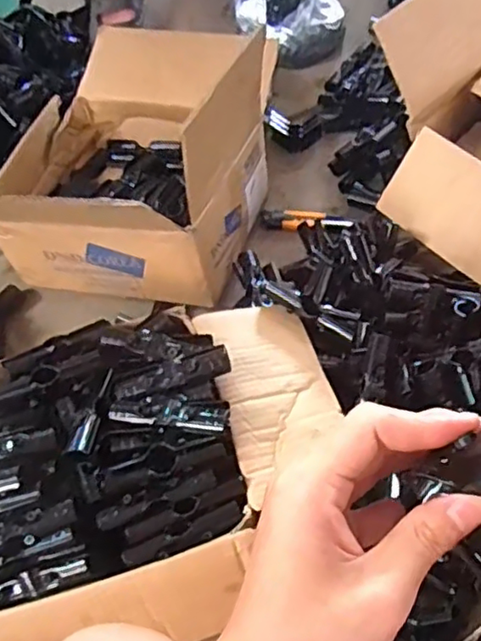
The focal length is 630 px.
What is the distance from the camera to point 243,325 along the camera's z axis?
809mm

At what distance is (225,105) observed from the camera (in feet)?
2.712

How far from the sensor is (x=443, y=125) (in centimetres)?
100.3

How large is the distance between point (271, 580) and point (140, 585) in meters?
0.460

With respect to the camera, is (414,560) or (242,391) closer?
(414,560)

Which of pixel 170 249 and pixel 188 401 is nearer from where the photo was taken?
pixel 188 401

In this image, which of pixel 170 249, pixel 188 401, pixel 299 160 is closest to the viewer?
pixel 188 401

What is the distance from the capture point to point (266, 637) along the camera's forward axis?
0.230 m

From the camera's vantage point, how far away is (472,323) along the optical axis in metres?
0.814

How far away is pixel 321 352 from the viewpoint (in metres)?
0.796

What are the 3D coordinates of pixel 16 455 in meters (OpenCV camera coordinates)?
(-0.228, 0.145, 0.671)

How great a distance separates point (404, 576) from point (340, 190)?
893mm

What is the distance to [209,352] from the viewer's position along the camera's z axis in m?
0.740

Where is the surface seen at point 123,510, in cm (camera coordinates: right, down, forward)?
(-12.1, 20.4, 66.3)

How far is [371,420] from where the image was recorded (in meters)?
0.249

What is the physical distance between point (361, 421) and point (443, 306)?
0.588 m

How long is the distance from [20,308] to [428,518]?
882mm

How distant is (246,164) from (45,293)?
14.75 inches

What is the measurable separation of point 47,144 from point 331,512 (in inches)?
36.54

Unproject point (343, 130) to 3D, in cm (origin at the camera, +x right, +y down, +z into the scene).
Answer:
(18.5, -32.1, 113.3)

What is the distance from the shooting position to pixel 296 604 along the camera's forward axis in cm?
22.8

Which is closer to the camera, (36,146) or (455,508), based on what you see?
(455,508)

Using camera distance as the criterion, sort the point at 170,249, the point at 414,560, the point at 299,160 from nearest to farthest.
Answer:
the point at 414,560
the point at 170,249
the point at 299,160
